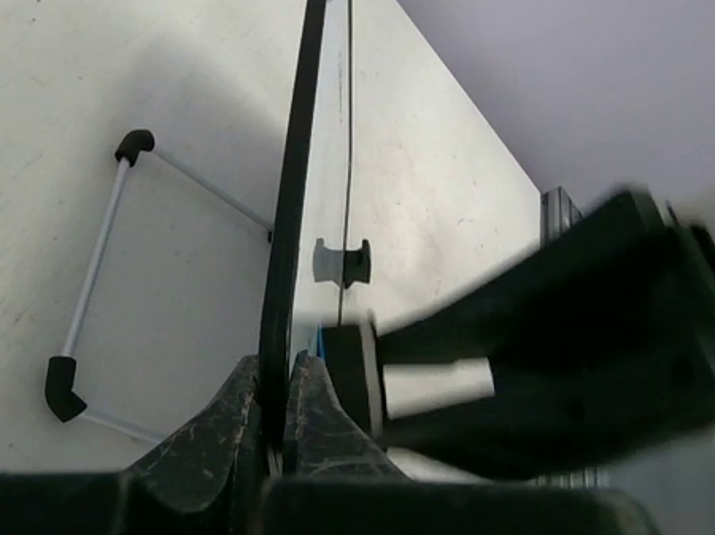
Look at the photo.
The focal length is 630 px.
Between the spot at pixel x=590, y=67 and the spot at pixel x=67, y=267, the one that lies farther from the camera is the spot at pixel x=590, y=67.
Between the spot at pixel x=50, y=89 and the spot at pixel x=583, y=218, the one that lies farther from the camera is the spot at pixel x=50, y=89.
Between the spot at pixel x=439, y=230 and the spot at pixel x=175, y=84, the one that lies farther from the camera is the spot at pixel x=439, y=230.
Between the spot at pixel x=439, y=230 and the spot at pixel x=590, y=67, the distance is 37.4 cm.
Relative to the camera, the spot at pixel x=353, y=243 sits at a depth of 44.0 cm.
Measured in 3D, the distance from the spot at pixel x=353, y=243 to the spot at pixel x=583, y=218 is 23.7 cm.
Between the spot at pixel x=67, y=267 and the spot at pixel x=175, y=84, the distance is 14.8 cm.
